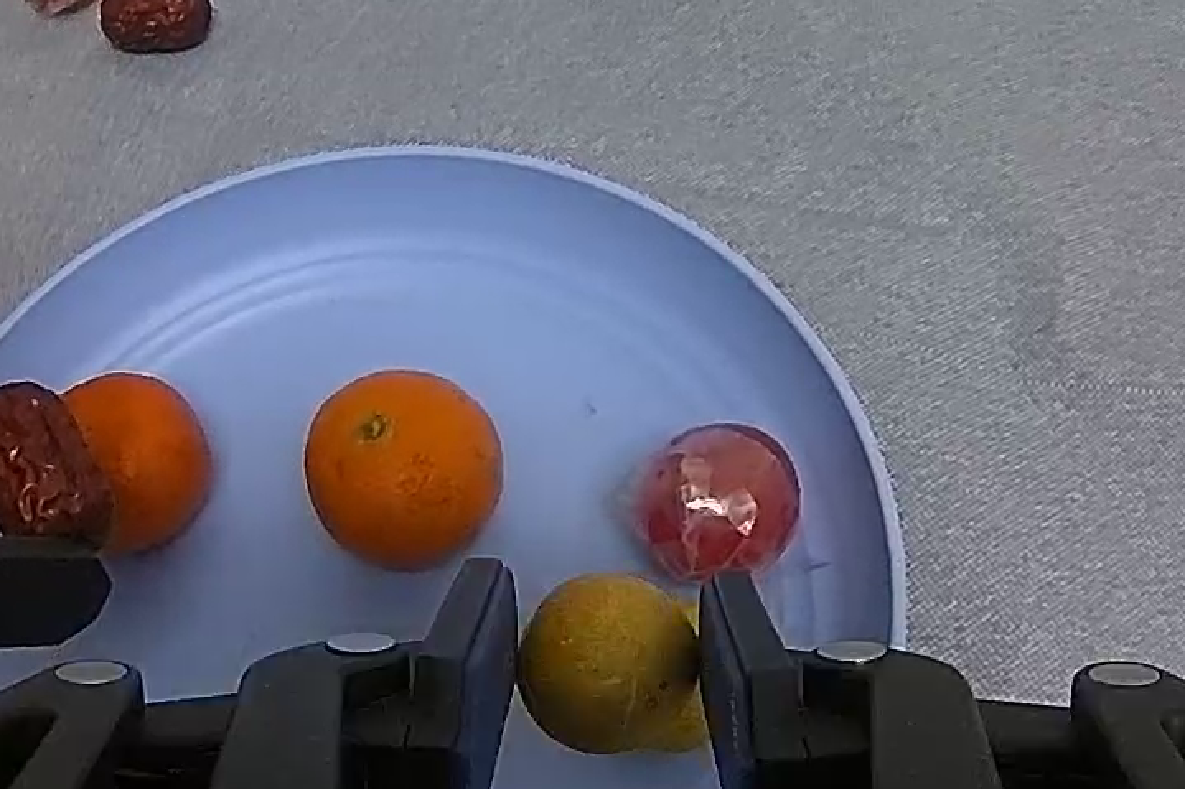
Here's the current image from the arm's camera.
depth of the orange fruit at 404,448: 221 millimetres
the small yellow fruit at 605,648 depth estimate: 138 millimetres
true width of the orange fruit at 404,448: 37 millimetres
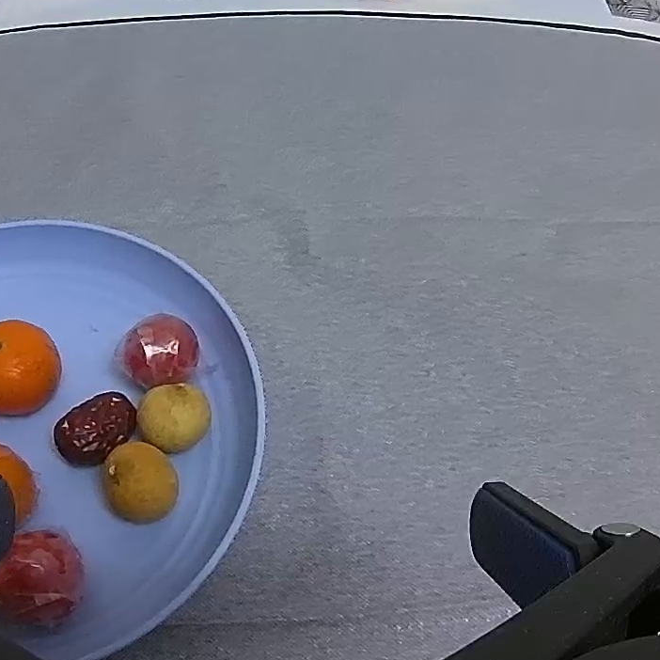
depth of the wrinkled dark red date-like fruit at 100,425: 252 millimetres
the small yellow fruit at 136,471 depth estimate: 234 millimetres
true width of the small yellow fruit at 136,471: 26 millimetres
